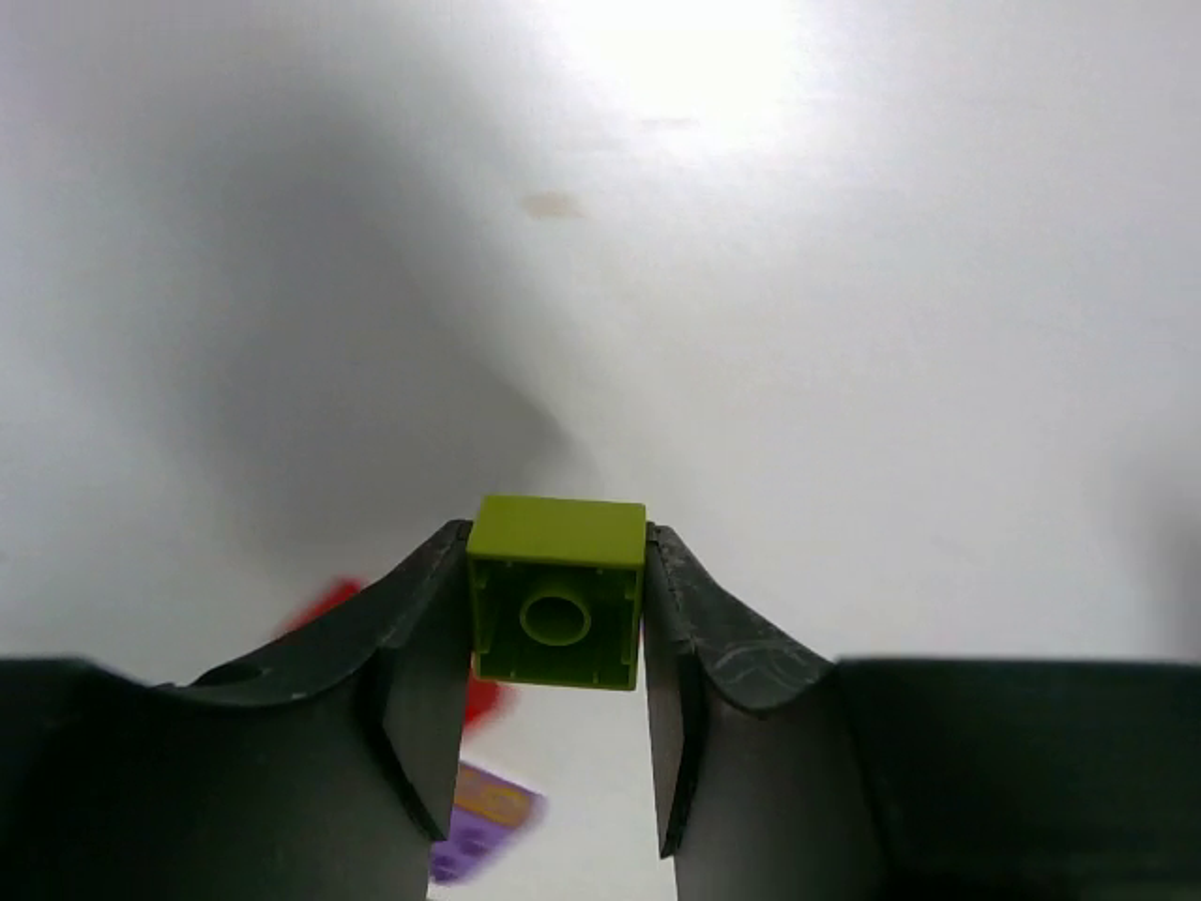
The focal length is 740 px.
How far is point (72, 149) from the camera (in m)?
0.145
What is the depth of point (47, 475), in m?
0.176
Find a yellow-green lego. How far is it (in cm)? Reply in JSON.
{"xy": [556, 564], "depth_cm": 12.9}
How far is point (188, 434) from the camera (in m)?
0.177
